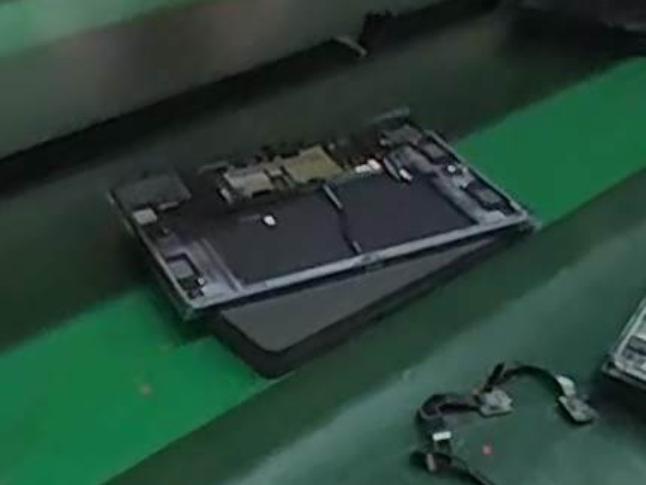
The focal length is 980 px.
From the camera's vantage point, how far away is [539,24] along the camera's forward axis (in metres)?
1.016

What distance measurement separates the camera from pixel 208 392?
0.568 meters

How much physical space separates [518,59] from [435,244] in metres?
0.453

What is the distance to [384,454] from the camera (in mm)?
529

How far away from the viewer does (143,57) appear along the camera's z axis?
4.426ft

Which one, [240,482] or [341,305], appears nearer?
[240,482]

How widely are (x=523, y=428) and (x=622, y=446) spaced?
53 millimetres

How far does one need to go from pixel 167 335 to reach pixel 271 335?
0.062m

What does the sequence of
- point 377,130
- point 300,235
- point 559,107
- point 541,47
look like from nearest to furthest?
point 300,235, point 377,130, point 559,107, point 541,47

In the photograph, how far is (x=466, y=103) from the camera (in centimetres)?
110.9

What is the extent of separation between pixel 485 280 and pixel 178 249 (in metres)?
0.200

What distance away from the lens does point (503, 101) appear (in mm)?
1089

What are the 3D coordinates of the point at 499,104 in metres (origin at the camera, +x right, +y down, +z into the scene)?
(0.191, -0.149, 1.093)

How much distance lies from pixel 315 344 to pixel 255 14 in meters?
0.864

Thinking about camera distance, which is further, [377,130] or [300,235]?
[377,130]

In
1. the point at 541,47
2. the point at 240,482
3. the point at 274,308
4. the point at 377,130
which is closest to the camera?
the point at 240,482

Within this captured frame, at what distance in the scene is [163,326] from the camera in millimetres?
584

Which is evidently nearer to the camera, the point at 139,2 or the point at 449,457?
the point at 449,457

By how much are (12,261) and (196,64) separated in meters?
0.722

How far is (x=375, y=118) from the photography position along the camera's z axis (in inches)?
30.68

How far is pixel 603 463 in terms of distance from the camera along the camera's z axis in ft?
1.724

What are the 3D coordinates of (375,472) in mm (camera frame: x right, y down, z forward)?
(28, 121, 514)

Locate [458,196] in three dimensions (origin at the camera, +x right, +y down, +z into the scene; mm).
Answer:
(97, -32, 713)
